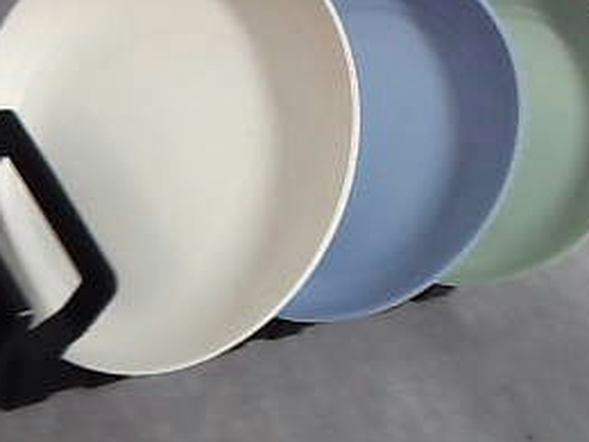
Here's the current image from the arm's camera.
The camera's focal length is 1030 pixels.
Prompt: When you look at this picture and think about how far things are from the camera, which would you say is nearer, the point at 198,243 or the point at 485,391?
Response: point at 198,243

Prompt: I wonder if the point at 336,125 is further away from the camera than the point at 193,393. True or false?
Response: false

Prompt: Tell me how far into the scene the yellow plate located at 166,134 sits, measured from the camera. Answer in centimeters. Just the number.
Response: 47.9

Prompt: Give the depth of the point at 393,302 relative to the camera. Answer in centimeters. Just the number.
Response: 52.2

Prompt: The point at 44,420 is how far from the camera in centimeters? Just the number.
Response: 45.0

